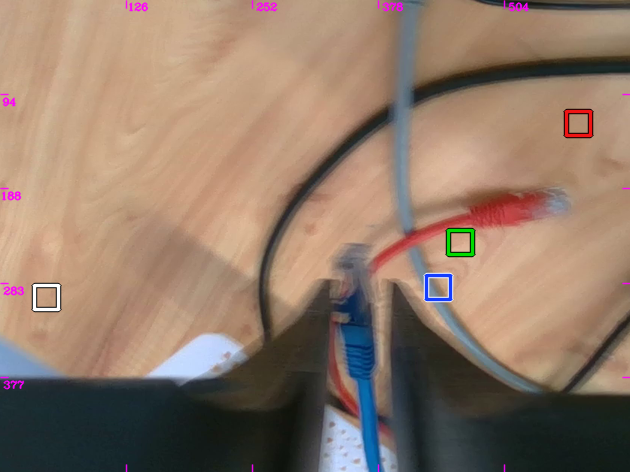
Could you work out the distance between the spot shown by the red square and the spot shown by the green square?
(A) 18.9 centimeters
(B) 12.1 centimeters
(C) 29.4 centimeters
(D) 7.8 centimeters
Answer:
(D) 7.8 centimeters
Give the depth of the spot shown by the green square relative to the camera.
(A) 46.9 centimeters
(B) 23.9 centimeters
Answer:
(B) 23.9 centimeters
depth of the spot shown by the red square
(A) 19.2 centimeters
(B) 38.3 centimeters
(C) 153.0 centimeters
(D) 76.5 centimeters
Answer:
(A) 19.2 centimeters
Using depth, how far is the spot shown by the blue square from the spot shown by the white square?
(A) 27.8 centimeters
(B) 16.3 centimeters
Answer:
(A) 27.8 centimeters
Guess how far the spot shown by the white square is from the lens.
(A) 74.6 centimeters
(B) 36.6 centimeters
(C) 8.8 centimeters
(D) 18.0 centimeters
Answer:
(B) 36.6 centimeters
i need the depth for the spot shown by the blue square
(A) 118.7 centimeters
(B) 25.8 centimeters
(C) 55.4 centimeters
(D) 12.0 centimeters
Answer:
(B) 25.8 centimeters
